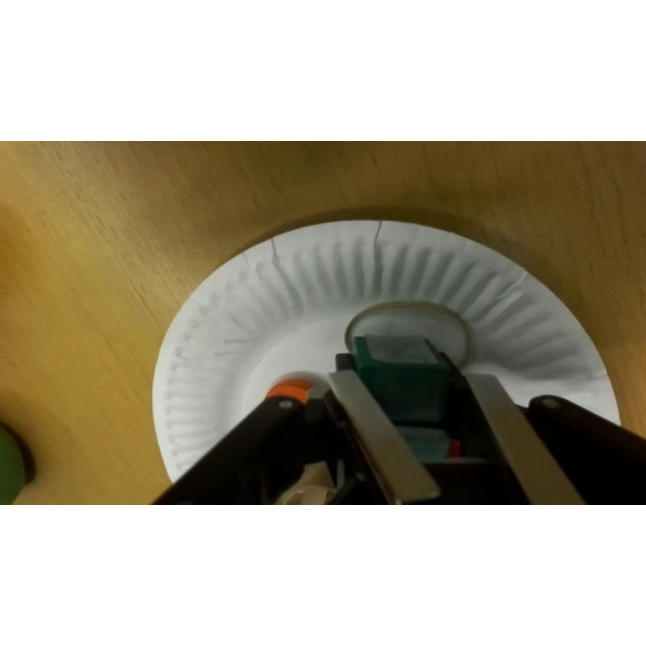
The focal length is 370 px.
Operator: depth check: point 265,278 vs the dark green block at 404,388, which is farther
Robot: Looks like point 265,278.
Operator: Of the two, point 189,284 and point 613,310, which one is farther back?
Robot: Point 189,284 is the more distant one.
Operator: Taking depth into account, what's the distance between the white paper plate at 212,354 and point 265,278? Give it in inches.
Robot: Best guess: 2.0 in.
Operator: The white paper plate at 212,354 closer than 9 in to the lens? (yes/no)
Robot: Yes.
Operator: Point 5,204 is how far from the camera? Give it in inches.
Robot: Maybe 7.9 in.
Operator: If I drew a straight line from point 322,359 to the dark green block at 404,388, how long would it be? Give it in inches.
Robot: Approximately 2.3 in.
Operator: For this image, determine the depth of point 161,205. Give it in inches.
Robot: About 7.2 in.
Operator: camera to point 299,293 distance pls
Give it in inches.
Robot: Approximately 6.7 in.
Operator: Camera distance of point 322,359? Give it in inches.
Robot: Maybe 7.3 in.
